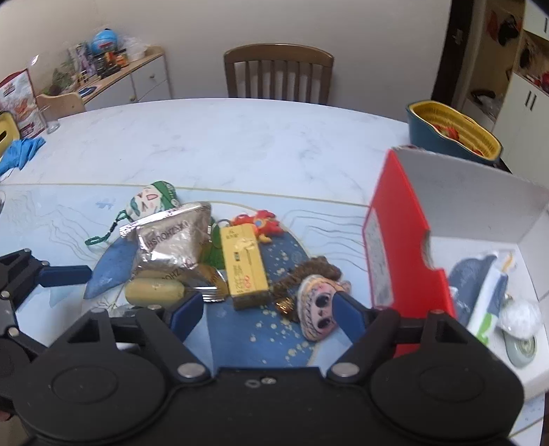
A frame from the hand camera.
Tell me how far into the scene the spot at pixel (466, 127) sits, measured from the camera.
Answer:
15.0 inches, roughly.
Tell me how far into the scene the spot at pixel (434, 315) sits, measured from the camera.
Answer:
3.1 inches, roughly.
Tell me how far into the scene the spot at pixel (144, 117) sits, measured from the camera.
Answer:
19.2 inches, roughly.
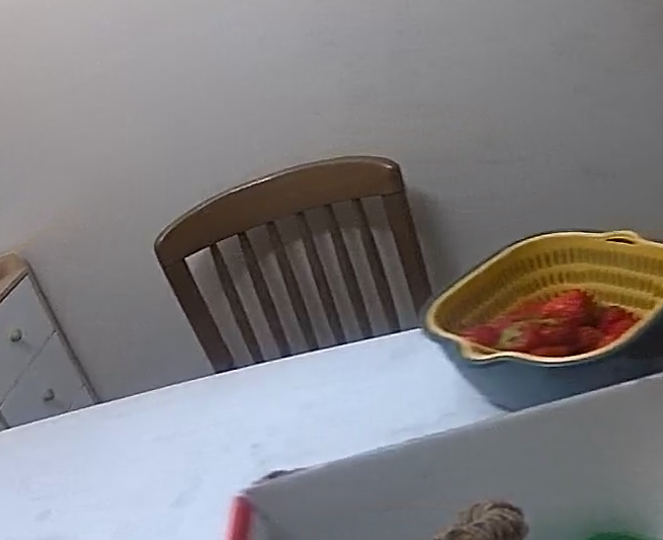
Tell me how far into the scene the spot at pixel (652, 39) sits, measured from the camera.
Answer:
47.3 inches, roughly.
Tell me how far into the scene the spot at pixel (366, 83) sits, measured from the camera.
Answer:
50.7 inches, roughly.
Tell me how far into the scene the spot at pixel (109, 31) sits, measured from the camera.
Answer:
50.5 inches, roughly.
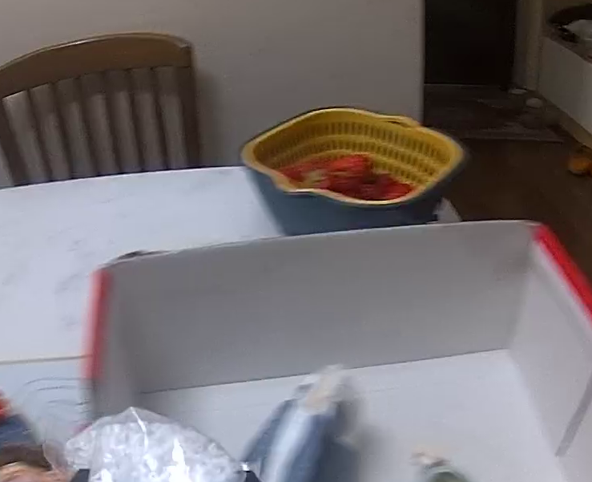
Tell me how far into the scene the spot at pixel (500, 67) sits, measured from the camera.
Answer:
119.2 inches, roughly.
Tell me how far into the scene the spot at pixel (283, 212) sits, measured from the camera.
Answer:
20.2 inches, roughly.
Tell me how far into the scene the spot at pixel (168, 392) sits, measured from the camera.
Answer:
15.4 inches, roughly.
